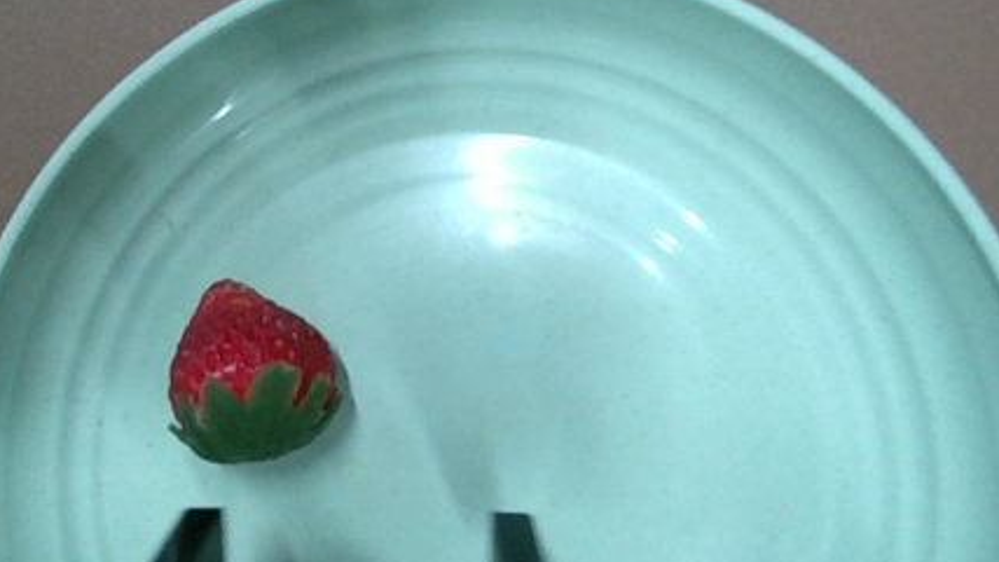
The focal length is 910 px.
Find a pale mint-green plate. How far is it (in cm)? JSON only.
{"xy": [651, 289], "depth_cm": 17.5}
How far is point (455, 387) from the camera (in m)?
0.180
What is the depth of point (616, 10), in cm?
16.5
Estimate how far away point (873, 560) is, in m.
0.164
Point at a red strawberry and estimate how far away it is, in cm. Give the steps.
Location: (256, 394)
Opposite edges: (208, 457), (291, 313)
Size in the image = sqrt((291 - 208)^2 + (457 - 313)^2) = 166 px
Actual size: about 3.0 cm
Depth = focal length * actual size / size in the image = 910 * 3.0 / 166 = 16.4 cm
